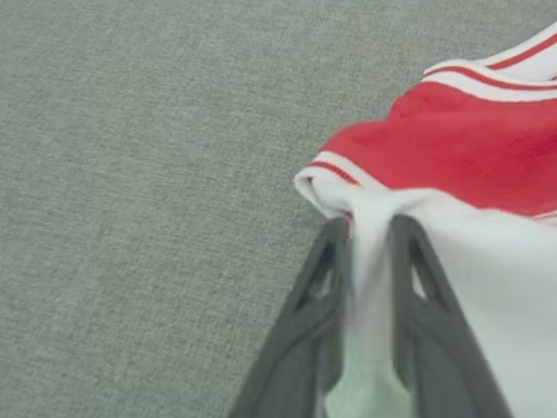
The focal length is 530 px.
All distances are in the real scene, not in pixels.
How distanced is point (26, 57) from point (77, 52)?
0.021 m

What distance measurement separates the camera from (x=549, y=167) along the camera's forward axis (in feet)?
0.494

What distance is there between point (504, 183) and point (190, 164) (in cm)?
10.2

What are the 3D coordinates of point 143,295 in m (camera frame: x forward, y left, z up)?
(0.159, 0.038, -0.025)

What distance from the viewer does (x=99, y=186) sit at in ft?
0.600

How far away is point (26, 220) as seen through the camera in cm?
18.0

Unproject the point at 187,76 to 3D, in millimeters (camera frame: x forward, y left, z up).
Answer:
(206, 34, 50)

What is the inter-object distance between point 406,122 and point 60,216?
0.374ft

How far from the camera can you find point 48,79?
21.8 cm

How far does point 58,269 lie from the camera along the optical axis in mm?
168

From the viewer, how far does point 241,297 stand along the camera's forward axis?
15.3 centimetres

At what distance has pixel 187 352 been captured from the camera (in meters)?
0.148

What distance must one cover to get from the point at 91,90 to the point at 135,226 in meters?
0.068

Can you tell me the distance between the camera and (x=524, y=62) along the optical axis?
0.176 metres

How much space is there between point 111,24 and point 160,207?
10.3 centimetres

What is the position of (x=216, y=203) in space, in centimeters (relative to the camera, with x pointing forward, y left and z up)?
(17.1, 1.9, 0.2)

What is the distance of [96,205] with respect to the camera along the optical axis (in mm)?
179

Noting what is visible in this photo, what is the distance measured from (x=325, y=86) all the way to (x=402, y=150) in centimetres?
5.4
